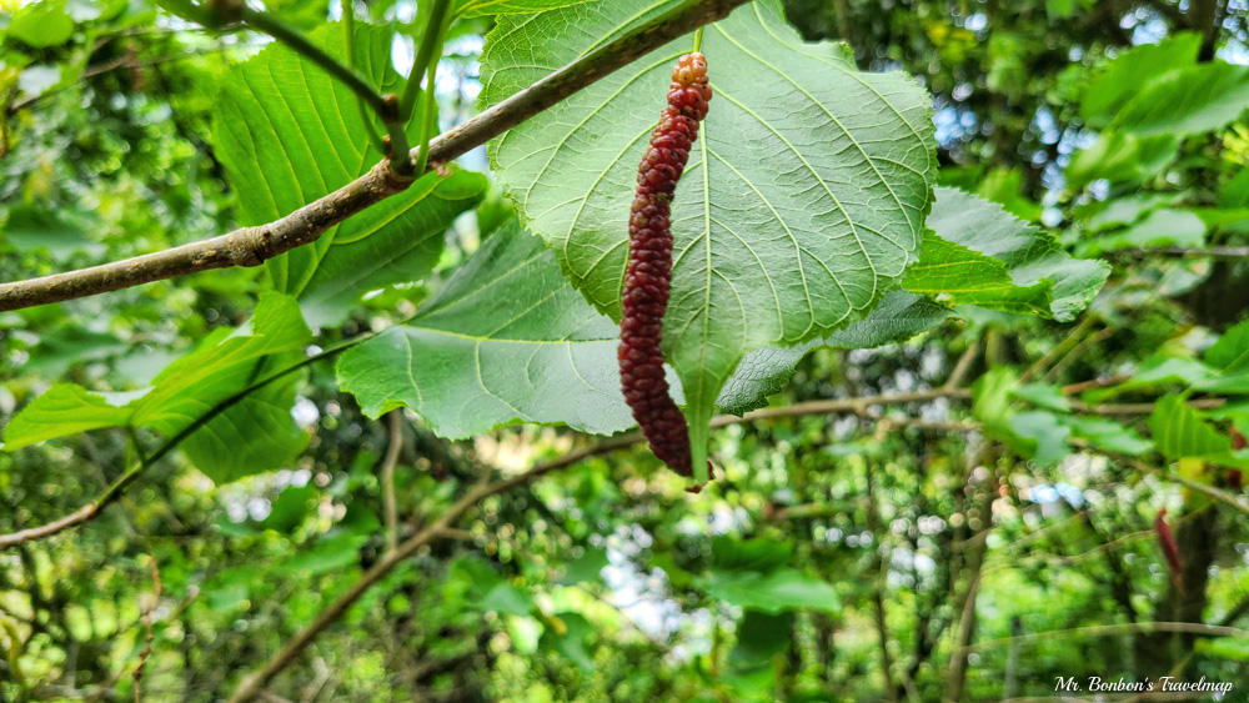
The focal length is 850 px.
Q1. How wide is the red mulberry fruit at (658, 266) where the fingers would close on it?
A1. 0.009 m

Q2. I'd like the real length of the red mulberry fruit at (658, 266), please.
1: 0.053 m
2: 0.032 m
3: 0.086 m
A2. 3

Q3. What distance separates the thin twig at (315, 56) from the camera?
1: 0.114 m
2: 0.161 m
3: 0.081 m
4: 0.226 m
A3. 2

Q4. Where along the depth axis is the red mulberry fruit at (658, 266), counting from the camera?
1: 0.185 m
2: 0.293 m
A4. 1

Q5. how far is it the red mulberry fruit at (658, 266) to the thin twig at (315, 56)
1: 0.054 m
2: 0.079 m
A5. 2

